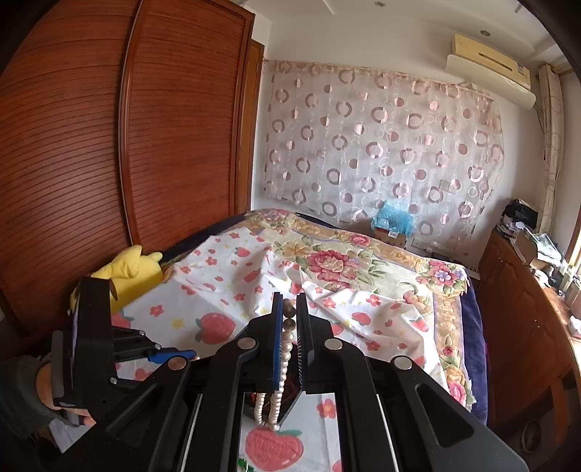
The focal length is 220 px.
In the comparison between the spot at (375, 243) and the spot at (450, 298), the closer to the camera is the spot at (450, 298).
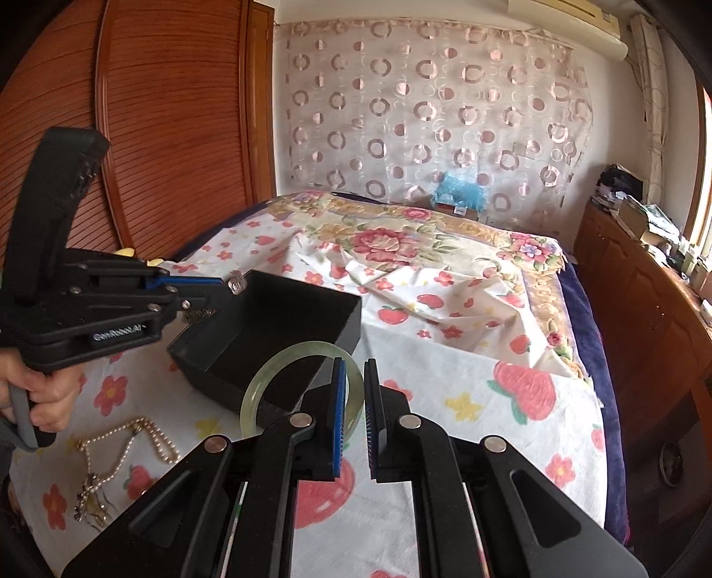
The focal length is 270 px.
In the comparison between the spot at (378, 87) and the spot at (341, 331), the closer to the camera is the spot at (341, 331).
